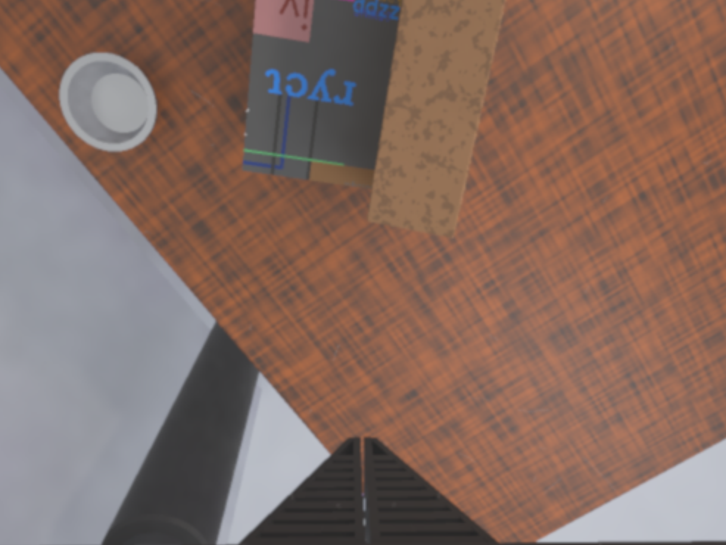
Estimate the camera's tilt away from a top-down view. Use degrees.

19 degrees.

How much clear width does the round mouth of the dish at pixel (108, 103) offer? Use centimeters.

4.6 centimetres.

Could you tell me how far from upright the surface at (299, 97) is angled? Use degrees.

90 degrees.

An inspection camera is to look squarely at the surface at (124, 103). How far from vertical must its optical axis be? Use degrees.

0 degrees.

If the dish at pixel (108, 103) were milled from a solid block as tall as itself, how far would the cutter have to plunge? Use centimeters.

1.8 centimetres.

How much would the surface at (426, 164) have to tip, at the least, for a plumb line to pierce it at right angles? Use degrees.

17 degrees.

